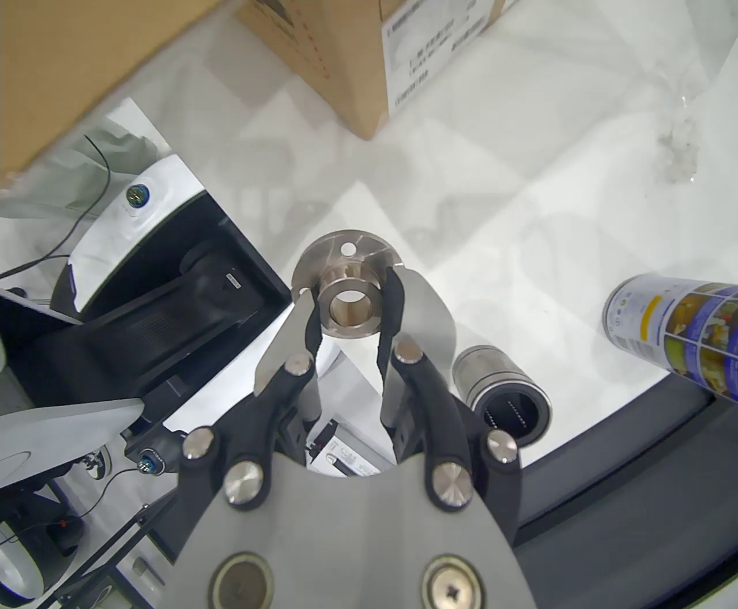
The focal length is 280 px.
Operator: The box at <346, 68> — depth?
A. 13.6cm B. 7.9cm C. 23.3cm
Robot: A
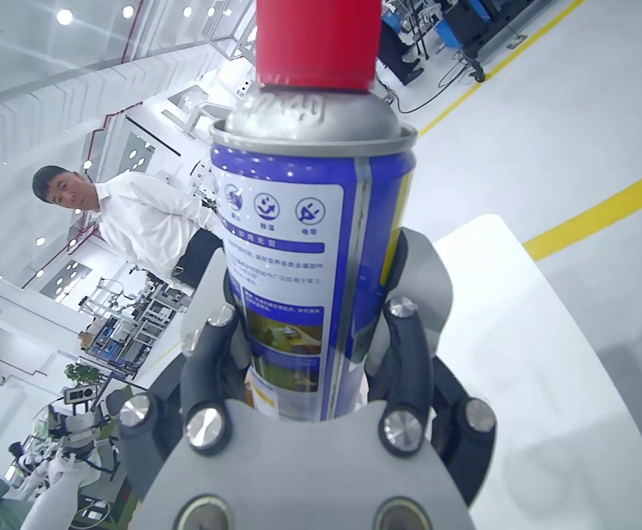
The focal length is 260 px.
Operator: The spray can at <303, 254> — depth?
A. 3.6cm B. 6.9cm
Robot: B
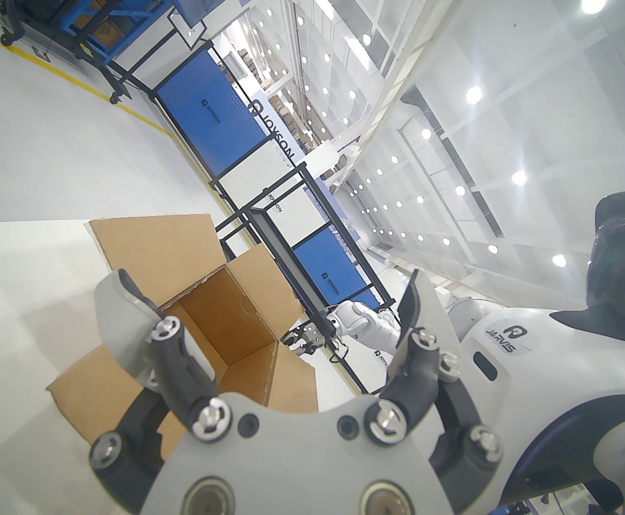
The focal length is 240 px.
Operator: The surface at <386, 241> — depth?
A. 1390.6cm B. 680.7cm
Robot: B
